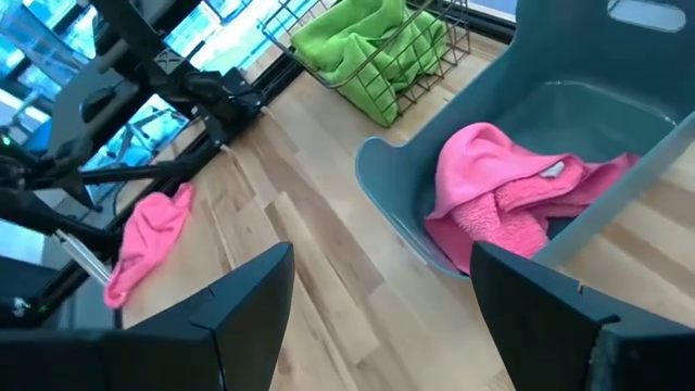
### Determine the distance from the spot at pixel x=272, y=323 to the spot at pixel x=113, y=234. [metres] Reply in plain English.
The spot at pixel x=113, y=234 lies at a distance from the spot at pixel x=272, y=323 of about 0.774 meters.

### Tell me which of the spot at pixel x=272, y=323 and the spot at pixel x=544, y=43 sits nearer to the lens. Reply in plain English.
Between the spot at pixel x=272, y=323 and the spot at pixel x=544, y=43, the lens is nearest to the spot at pixel x=272, y=323.

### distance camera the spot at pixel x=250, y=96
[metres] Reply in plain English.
From the viewpoint of this photo, the spot at pixel x=250, y=96 is 0.681 meters away.

